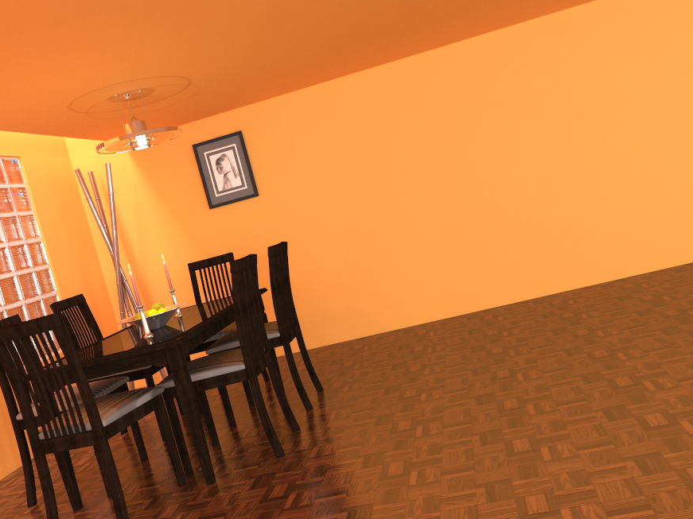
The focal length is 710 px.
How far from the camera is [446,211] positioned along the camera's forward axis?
4.61 metres

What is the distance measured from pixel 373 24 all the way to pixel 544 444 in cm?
214

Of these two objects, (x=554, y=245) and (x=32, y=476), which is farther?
(x=554, y=245)

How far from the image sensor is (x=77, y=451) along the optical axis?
3.72m

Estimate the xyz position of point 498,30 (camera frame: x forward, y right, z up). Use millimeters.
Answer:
(4433, 954, 1440)

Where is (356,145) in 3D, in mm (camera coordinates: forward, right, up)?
(4646, 68, 751)

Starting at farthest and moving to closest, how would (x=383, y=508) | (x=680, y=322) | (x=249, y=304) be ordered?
(x=680, y=322)
(x=249, y=304)
(x=383, y=508)

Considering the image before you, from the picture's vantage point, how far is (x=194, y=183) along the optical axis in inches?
191

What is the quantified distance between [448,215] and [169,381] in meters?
2.39

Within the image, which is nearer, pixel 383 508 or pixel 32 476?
pixel 383 508

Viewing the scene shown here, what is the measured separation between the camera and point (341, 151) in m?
4.67

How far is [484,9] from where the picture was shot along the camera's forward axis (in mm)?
3749

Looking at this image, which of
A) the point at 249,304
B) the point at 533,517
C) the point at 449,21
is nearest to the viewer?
the point at 533,517

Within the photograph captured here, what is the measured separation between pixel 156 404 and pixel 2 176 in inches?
88.0

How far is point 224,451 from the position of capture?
3.06 meters

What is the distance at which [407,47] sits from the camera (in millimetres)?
4215

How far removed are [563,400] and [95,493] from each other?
1933 mm

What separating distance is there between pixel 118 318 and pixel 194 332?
2511 millimetres

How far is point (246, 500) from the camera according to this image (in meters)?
2.45

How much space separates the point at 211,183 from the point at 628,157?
8.88 ft

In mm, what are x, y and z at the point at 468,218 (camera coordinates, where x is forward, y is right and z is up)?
(4597, 789, 264)

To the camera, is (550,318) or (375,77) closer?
(550,318)

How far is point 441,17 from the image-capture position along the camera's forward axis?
3659mm
